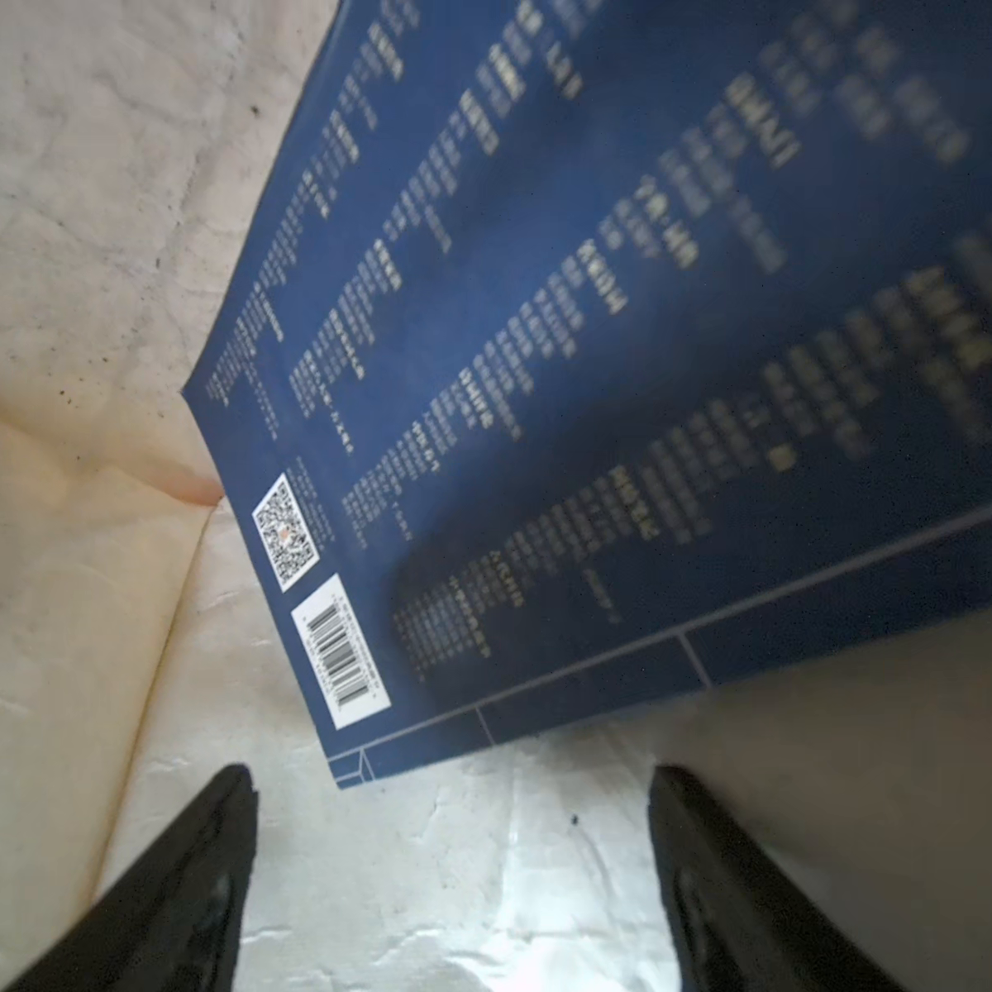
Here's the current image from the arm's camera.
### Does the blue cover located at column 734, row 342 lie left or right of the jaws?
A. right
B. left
A

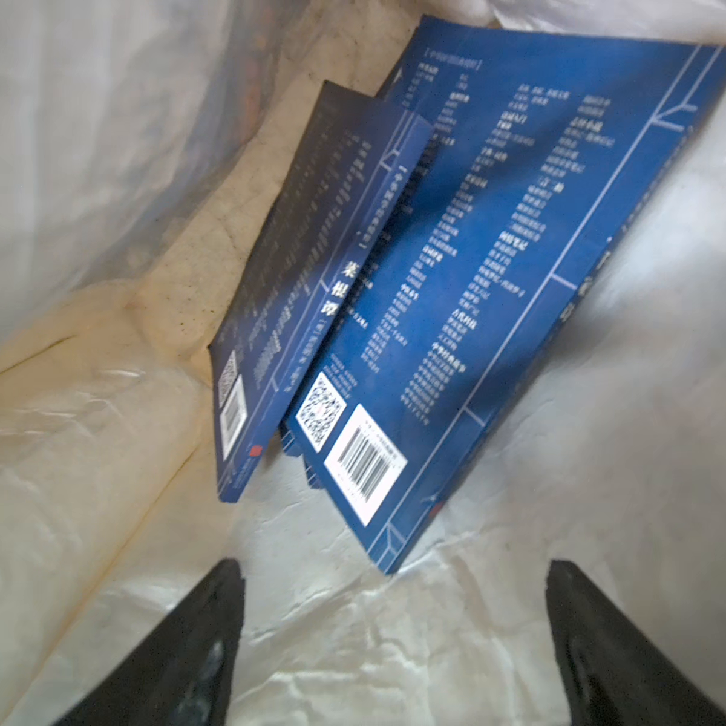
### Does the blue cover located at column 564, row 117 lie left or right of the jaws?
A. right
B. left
A

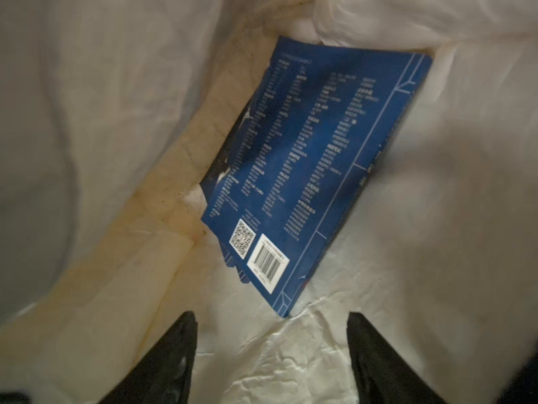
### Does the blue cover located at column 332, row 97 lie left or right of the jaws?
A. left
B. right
B

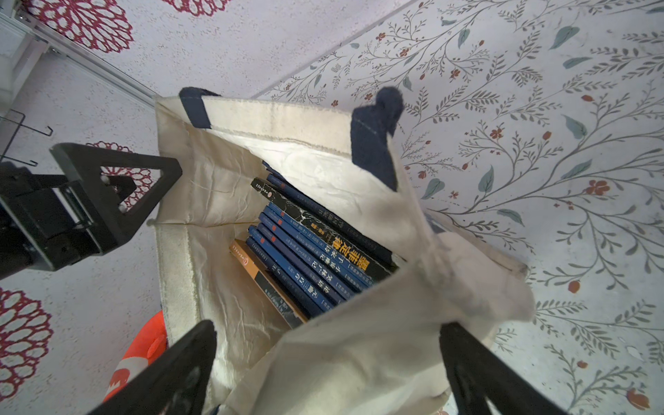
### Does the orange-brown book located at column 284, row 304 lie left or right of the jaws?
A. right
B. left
B

